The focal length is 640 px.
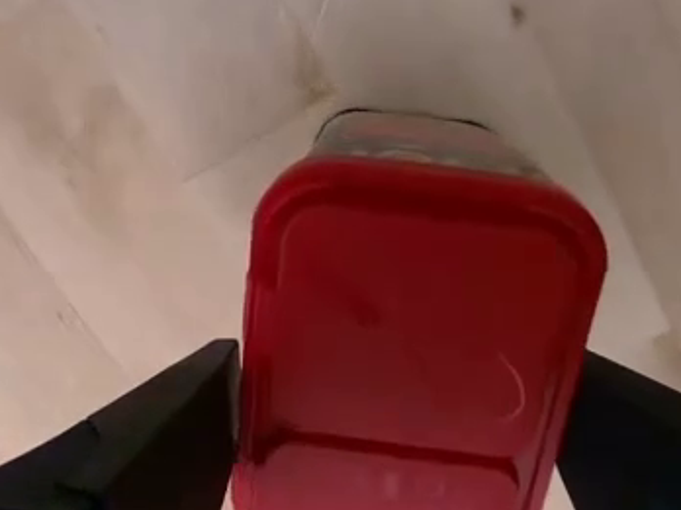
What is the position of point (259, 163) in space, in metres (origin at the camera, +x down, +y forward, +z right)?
(-0.023, 0.161, -0.021)

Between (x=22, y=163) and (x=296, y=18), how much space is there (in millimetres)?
81

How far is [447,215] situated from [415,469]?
38mm

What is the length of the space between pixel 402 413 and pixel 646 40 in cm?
11.1

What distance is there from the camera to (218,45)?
0.153 metres

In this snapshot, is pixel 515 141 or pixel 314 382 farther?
pixel 515 141

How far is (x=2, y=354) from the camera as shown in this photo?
185 mm

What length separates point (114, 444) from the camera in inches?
2.58

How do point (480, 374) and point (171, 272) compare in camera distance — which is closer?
point (480, 374)

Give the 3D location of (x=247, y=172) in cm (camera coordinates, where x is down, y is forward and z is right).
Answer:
(-2.1, 16.3, -2.4)

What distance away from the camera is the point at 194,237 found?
0.169 metres

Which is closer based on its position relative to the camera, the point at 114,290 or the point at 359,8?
the point at 359,8

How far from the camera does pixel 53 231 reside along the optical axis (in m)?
0.171

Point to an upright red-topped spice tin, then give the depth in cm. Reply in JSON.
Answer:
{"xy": [402, 366], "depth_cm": 8.8}

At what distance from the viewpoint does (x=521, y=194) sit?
0.267 ft

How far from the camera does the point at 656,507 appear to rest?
0.231 feet

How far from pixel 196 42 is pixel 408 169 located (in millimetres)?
92

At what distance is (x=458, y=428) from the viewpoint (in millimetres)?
90
